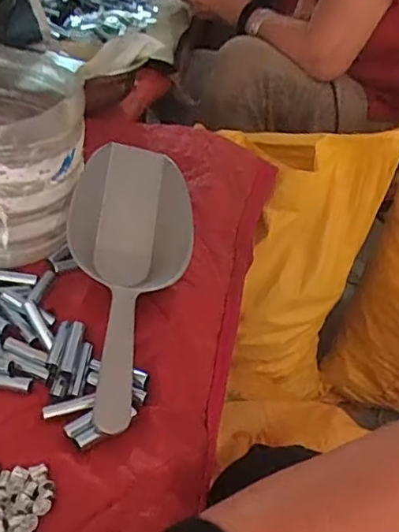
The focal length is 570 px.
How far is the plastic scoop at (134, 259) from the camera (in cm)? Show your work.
Endpoints: (121, 144), (121, 433)
True size ≈ 24.4 cm
Size in pixels = 433 − 144 = 289 px
Depth = focal length × true size ÷ size in pixels = 570 × 24.4 ÷ 289 = 48.1 cm
